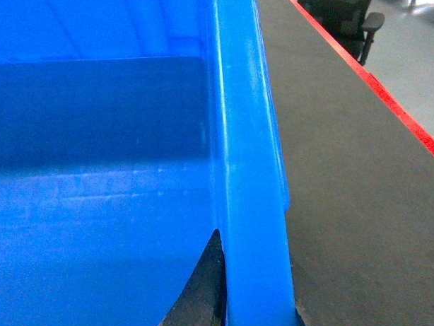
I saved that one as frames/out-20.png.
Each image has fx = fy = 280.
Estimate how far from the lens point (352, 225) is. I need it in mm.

384

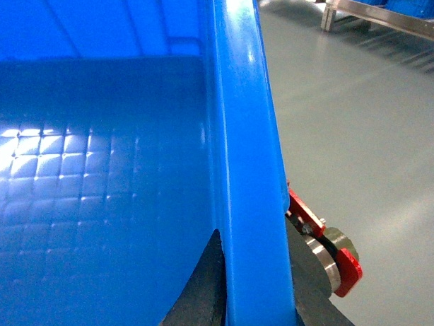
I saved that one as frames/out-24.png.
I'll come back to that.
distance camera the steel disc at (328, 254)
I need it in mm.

370

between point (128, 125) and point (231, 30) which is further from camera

point (128, 125)

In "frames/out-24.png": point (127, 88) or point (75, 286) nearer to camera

point (75, 286)

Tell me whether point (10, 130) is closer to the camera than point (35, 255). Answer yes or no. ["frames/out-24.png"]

no

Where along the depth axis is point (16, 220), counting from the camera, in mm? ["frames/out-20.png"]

233

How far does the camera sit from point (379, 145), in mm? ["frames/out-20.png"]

514

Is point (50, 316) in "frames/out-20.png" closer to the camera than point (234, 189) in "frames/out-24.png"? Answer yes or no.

no

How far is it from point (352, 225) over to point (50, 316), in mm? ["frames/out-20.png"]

358

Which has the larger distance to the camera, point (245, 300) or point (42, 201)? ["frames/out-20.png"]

point (42, 201)

